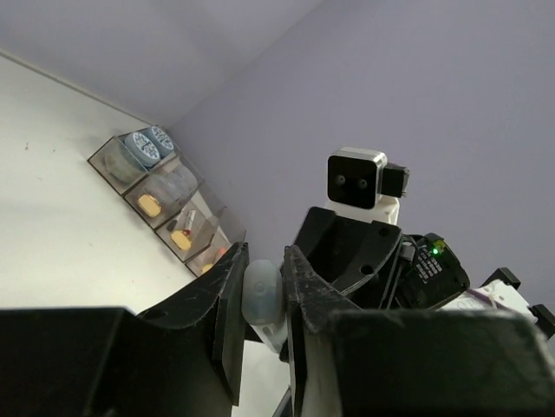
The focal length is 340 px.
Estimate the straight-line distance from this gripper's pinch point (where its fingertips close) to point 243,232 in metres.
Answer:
0.74

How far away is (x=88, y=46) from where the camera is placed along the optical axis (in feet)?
2.09

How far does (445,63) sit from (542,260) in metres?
0.49

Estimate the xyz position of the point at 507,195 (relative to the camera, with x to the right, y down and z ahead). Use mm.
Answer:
(504, -39, 743)

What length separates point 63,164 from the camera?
1.619 ft

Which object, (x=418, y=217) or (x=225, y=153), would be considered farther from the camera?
(x=225, y=153)

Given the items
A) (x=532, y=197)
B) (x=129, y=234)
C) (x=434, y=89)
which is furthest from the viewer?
(x=434, y=89)

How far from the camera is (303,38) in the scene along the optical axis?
2.919ft

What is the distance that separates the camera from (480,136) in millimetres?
762

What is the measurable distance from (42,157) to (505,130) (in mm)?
884

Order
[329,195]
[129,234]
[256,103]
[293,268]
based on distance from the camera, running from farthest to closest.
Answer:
1. [256,103]
2. [129,234]
3. [329,195]
4. [293,268]

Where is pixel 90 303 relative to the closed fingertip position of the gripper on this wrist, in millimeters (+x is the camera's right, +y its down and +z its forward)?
(-213, 88, 240)

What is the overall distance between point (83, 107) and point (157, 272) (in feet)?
1.19

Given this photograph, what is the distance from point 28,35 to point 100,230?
0.37m

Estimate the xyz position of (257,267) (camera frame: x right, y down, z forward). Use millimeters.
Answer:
(-8, 19, 122)

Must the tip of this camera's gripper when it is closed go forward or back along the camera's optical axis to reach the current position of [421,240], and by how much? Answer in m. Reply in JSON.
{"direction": "forward", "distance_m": 0.154}

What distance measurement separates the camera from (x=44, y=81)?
22.98 inches

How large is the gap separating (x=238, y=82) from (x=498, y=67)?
24.92 inches

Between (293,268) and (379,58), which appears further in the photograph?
(379,58)

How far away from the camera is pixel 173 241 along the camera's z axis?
59.1cm

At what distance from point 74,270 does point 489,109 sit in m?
0.86

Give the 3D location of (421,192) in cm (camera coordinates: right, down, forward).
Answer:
(33.2, -4.9, 79.2)

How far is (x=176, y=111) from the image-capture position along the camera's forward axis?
945mm

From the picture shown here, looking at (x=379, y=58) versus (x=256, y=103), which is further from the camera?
(x=256, y=103)

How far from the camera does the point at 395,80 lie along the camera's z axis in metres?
0.82

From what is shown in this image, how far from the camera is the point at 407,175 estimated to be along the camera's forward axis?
257 mm

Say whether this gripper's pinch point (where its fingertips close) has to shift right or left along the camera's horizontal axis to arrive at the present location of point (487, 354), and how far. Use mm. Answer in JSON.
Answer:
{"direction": "right", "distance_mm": 26}
